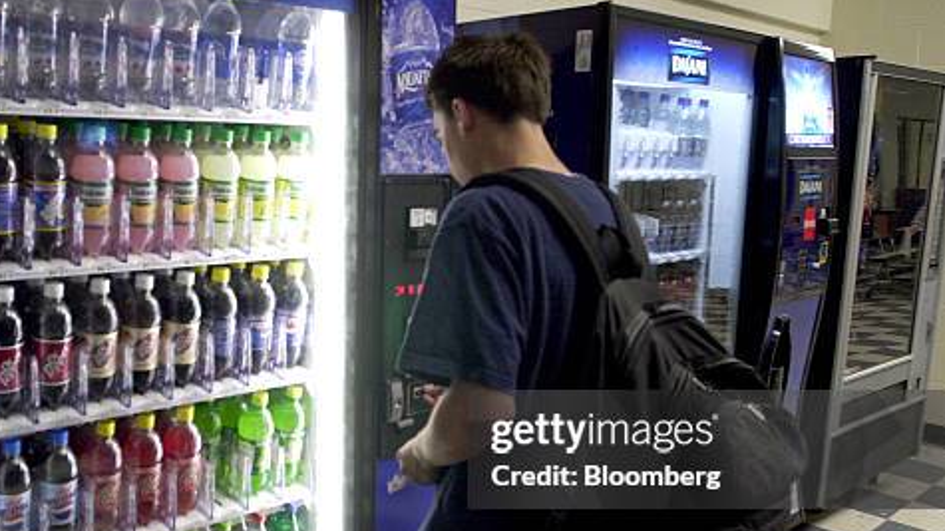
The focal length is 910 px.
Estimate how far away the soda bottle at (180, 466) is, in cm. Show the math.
Edge pixels: (182, 405), (182, 514)
Physical size ≈ 27.5 cm
Size in pixels = 514 - 405 = 109 px
Distance from the camera = focal length * physical size / size in pixels = 910 * 27.5 / 109 = 229.6 cm
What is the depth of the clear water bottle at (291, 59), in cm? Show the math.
Edge pixels: (297, 7), (291, 109)
Physical size ≈ 25.7 cm
Size in pixels = sqrt((297 - 291)^2 + (109 - 7)^2) = 102 px
Distance from the camera = focal length * physical size / size in pixels = 910 * 25.7 / 102 = 229.3 cm
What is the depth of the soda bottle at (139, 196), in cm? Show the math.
Edge pixels: (138, 123), (138, 253)
Physical size ≈ 30.2 cm
Size in pixels = 253 - 123 = 130 px
Distance from the camera = focal length * physical size / size in pixels = 910 * 30.2 / 130 = 211.4 cm
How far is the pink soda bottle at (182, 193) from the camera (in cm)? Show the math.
Edge pixels: (180, 124), (180, 250)
Physical size ≈ 30.0 cm
Size in pixels = 250 - 124 = 126 px
Distance from the camera = focal length * physical size / size in pixels = 910 * 30.0 / 126 = 216.7 cm
